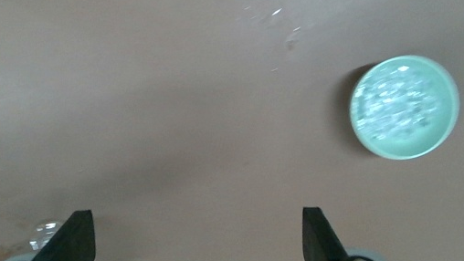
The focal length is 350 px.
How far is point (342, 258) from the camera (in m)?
0.11
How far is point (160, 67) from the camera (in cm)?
50.4
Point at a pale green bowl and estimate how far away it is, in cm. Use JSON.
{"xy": [426, 139], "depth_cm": 47.0}
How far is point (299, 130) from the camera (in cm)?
51.0
